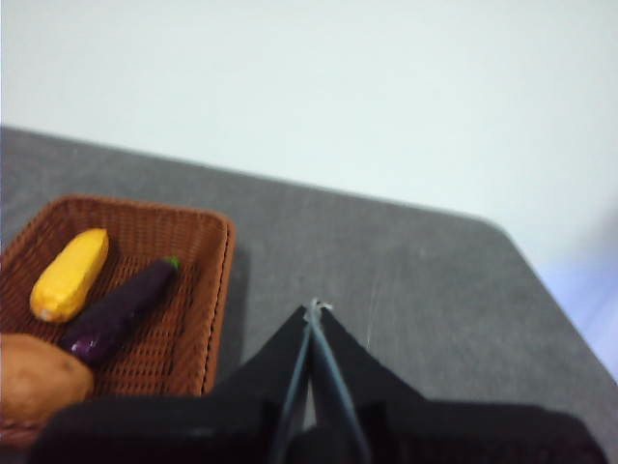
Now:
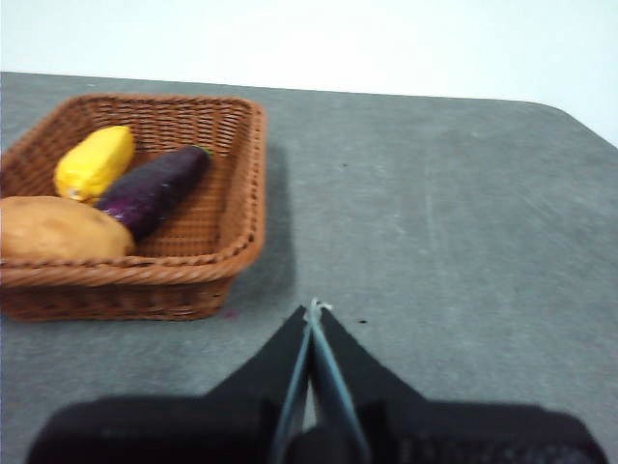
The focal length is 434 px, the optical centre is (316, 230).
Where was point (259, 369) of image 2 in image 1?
on the gripper
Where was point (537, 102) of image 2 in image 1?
[484, 219]
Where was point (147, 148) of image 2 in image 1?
[120, 251]
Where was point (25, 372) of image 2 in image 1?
out of view
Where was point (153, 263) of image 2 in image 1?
hidden
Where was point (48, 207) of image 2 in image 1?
[25, 356]
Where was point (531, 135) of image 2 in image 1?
[472, 260]
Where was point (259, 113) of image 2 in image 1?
[229, 237]
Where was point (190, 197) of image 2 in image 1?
[153, 310]
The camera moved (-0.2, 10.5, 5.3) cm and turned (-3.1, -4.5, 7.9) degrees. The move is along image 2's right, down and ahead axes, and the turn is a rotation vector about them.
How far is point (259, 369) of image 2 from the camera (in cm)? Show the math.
In image 1: it moves with the camera, so can't triangulate
Depth by eye ≈ 8.8 cm
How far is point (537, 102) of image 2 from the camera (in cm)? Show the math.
In image 1: (484, 219)
Lens distortion: small
With the camera's turn undone = (484, 219) rotated by (3.1, 4.5, -7.9) degrees = (520, 168)
Shift in y = 168 − 102 = 66 px
Pixels from centre = 168 − 230 = -62 px
Depth = (focal length × move down − pixels from centre × move ahead) / shift = (434 × 10.5 − (-62) × 5.3) / 66 = (4557 − (-328.6)) / 66 = 4885.6 / 66 = 74.0 cm
